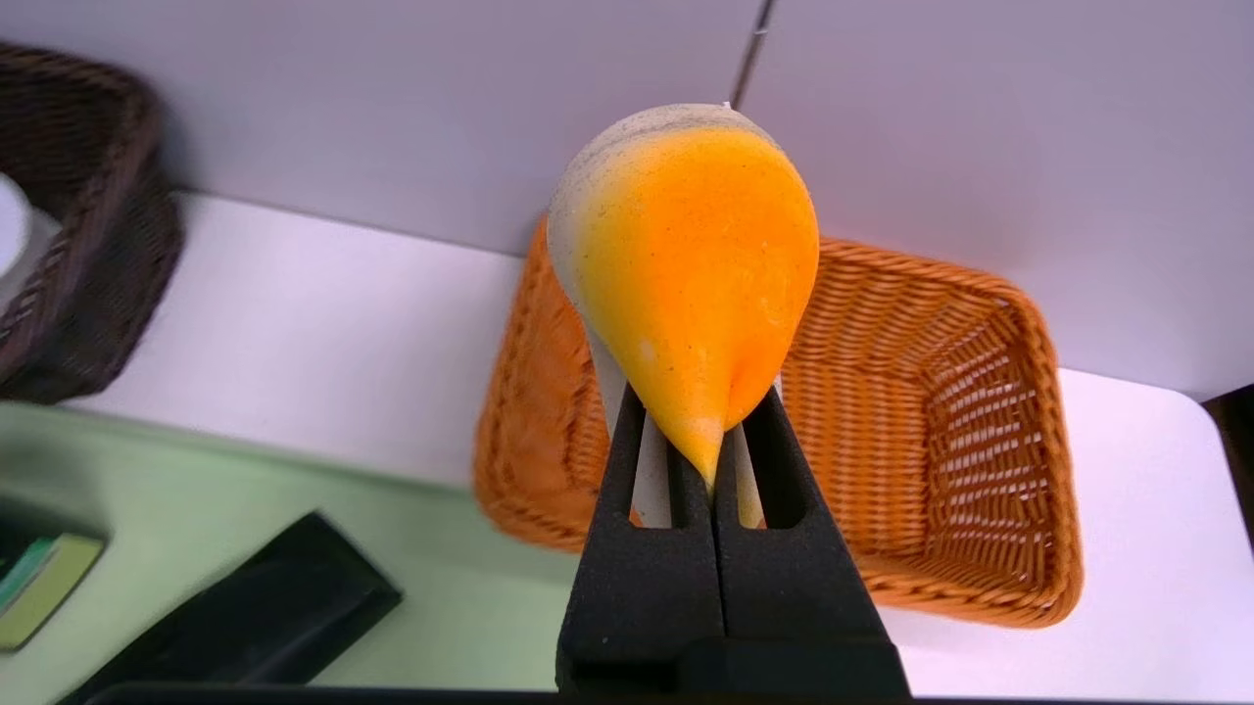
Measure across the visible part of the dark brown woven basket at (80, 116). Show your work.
Physical size ≈ 17.8 cm
Edge pixels: (91, 63), (91, 393)
Apparent size = 393 - 63 = 330 px
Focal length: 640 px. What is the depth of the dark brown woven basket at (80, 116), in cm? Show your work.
Distance = focal length × physical size / apparent size = 640 × 17.8 / 330 = 34.5 cm
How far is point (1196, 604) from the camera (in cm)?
39.2
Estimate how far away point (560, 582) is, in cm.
35.3
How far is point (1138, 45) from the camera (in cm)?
25.4
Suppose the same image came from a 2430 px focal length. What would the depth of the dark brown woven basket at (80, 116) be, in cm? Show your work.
Distance = focal length × physical size / apparent size = 2430 × 17.8 / 330 = 131.1 cm
